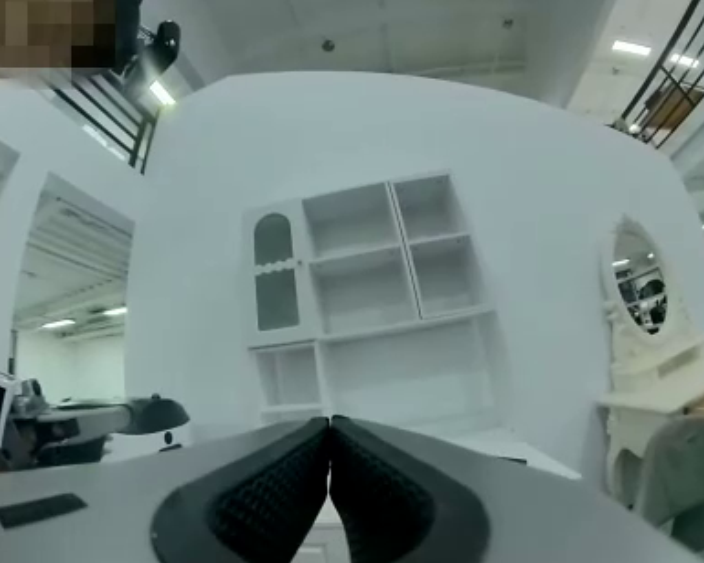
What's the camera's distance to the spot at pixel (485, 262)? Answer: 1.052 metres from the camera.
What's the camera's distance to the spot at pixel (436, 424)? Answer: 1.127 metres from the camera.
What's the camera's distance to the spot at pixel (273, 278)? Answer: 1.125 metres from the camera.
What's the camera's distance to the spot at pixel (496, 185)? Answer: 1.388 metres from the camera.
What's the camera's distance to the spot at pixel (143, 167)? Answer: 1.866 metres from the camera.
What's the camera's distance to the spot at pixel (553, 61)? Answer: 3.238 metres from the camera.
